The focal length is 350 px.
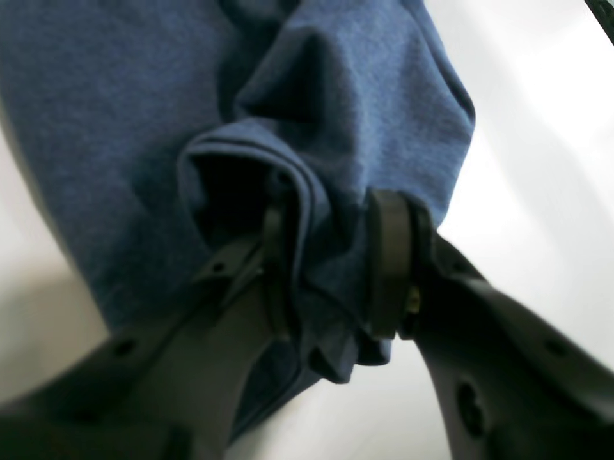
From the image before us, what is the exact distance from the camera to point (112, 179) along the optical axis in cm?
13.4

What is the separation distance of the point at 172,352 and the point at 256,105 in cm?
10.7

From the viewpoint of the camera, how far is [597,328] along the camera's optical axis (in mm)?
229

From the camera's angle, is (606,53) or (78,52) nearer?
(78,52)

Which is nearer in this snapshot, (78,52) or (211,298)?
(211,298)

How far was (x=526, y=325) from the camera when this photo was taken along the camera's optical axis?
62 mm

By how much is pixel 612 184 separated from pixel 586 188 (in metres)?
0.057

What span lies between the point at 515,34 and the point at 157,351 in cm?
39.5

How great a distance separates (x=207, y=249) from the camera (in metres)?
0.128

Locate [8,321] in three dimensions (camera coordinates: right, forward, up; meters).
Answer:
(-0.094, 0.119, -0.029)

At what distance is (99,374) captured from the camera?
6.1 centimetres

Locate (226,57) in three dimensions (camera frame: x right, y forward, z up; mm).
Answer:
(-35, 158, 76)

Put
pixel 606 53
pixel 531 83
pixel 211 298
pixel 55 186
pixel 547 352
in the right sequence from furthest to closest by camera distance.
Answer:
1. pixel 606 53
2. pixel 531 83
3. pixel 55 186
4. pixel 211 298
5. pixel 547 352

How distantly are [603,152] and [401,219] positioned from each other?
1.213ft

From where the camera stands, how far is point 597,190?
29.3 cm

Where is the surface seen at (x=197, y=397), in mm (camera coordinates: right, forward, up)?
(-21, 71, -33)

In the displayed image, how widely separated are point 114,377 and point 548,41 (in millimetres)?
463

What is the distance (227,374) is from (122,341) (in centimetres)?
2.5

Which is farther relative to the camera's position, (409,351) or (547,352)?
(409,351)

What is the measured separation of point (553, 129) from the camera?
0.292m

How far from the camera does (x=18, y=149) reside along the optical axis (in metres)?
0.134

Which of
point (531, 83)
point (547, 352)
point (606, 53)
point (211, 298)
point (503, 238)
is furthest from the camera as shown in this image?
point (606, 53)

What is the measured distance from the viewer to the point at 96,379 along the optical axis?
0.196 ft
